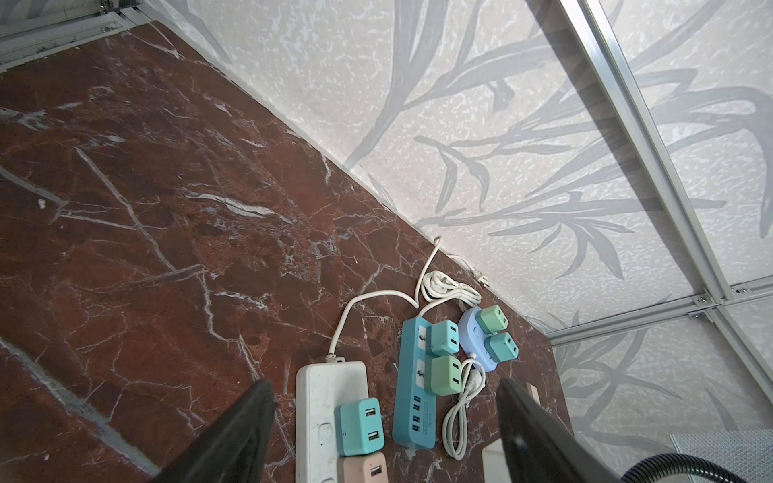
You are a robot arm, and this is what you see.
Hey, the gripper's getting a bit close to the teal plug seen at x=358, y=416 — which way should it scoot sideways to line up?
Left
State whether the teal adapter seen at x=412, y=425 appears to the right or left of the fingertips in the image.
Right
